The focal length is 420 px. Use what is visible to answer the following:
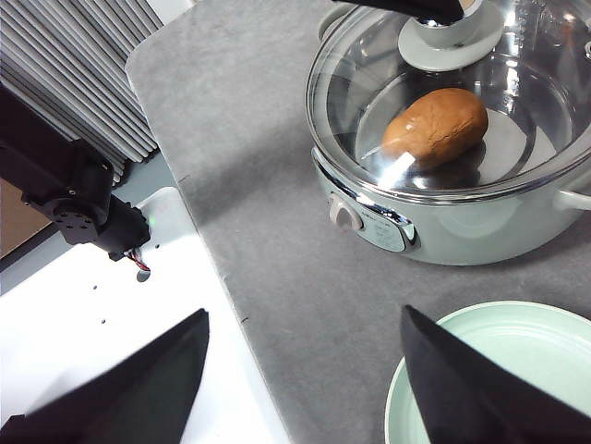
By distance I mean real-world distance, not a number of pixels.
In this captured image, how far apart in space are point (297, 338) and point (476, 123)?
0.832ft

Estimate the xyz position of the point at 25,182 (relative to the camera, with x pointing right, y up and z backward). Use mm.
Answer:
(-263, 36, -397)

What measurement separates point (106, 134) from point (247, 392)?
4.514 ft

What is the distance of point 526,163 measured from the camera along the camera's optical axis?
37.0 centimetres

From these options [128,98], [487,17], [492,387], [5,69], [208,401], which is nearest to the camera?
[492,387]

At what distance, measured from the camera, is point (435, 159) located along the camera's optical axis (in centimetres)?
35.9

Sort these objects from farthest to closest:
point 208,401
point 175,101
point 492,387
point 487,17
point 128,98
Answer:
point 128,98 > point 175,101 > point 208,401 > point 487,17 > point 492,387

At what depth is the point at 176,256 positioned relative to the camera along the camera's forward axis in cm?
49.9

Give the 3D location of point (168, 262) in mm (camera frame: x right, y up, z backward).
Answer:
(-161, -49, -499)

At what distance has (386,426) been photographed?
1.084ft

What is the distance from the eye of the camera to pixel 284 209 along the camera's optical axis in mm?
480

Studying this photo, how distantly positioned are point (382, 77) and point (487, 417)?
1.307ft

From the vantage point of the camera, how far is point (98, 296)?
51.1 cm

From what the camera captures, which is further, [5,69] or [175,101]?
[5,69]

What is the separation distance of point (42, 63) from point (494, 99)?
52.40 inches

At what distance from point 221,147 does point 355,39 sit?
0.784 ft

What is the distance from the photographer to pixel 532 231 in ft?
1.026

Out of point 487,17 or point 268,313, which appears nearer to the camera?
point 487,17

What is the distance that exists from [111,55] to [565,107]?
53.38 inches

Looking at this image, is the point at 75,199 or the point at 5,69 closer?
the point at 75,199

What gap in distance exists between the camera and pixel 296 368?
397mm

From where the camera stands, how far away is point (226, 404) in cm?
40.3

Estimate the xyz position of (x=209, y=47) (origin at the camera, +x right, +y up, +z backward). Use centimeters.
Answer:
(-14.7, 27.0, -65.5)
